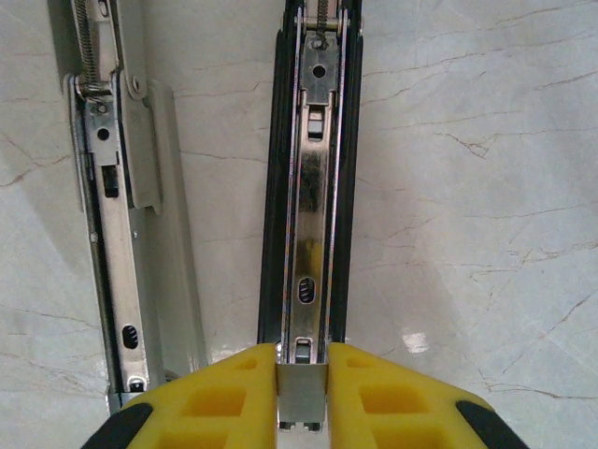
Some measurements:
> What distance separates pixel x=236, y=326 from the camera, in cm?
Somewhere near 15.8 cm.
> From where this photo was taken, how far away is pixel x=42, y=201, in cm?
15.3 cm, roughly.
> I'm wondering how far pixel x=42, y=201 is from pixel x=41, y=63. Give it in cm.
I get 5.5 cm.
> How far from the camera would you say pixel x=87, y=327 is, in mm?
Maybe 161 mm.
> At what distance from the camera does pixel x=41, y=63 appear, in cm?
Its depth is about 14.4 cm.
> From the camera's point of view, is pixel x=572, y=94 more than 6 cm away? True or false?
true
